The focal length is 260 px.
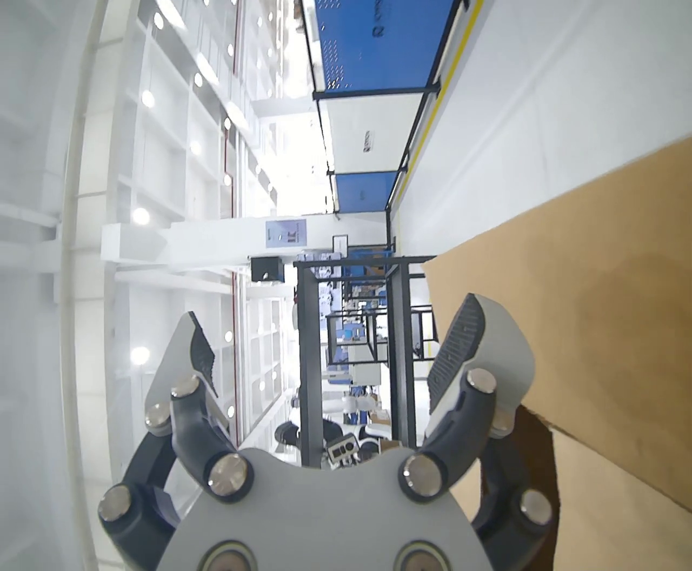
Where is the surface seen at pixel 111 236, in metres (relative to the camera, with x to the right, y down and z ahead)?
(-2.721, -0.581, 3.025)

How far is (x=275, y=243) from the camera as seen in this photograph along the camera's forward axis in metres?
3.828

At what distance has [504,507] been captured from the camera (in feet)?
0.213

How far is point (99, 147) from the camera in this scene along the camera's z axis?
9.518 feet

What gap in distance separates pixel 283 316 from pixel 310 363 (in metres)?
5.686

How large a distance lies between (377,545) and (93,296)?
4289mm

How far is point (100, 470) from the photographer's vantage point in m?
3.010

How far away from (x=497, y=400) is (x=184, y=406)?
90mm

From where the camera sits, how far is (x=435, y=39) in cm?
177.5

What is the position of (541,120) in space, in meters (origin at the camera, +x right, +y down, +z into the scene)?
(0.870, -0.707, 1.048)

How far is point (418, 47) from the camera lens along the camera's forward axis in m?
1.829

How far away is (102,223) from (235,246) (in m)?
1.562

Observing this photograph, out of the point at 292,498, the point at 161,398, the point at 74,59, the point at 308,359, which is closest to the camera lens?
the point at 292,498

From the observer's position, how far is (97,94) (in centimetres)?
283.0

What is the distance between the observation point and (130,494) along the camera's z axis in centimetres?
6.1

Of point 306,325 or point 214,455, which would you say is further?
point 306,325

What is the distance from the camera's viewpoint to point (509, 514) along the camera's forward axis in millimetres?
62

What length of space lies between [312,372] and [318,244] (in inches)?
119.39

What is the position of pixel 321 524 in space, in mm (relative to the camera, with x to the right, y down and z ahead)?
(-4, 51, 54)

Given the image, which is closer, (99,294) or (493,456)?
(493,456)

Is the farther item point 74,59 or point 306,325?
point 74,59

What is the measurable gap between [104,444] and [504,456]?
4.573 metres

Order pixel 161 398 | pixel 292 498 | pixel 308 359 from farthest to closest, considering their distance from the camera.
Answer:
pixel 308 359, pixel 161 398, pixel 292 498
